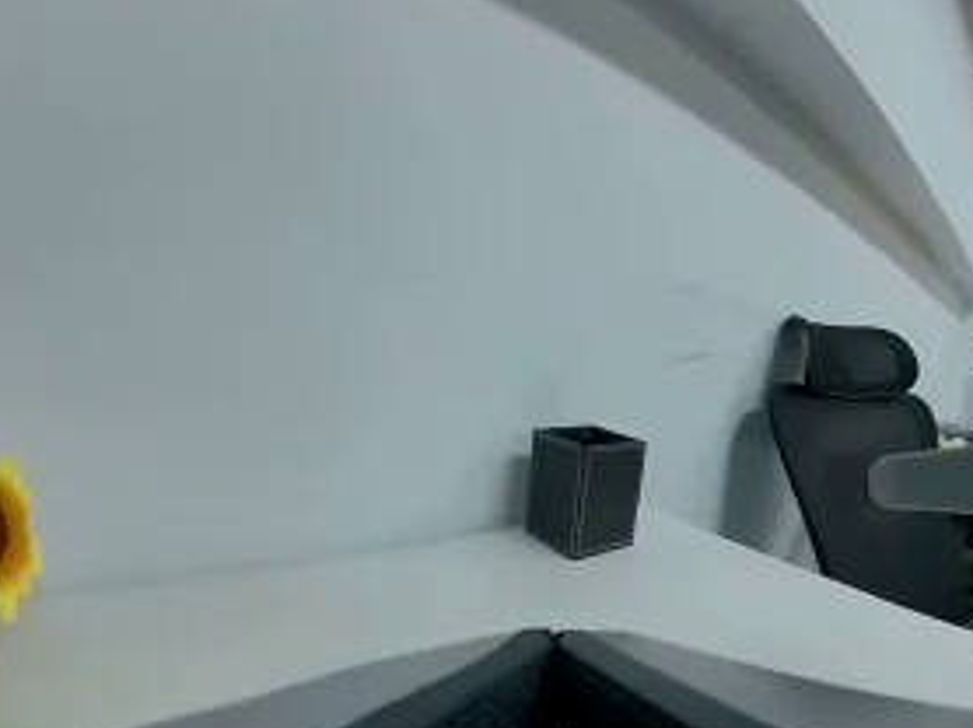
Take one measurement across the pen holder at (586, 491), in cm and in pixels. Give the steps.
Real size ≈ 11.8 cm
Edges: (526, 484), (637, 499)
Apparent size = sqrt((637 - 526)^2 + (499 - 484)^2) = 112 px
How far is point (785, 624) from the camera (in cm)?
40.6
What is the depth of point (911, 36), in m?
1.09
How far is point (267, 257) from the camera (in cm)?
38.9
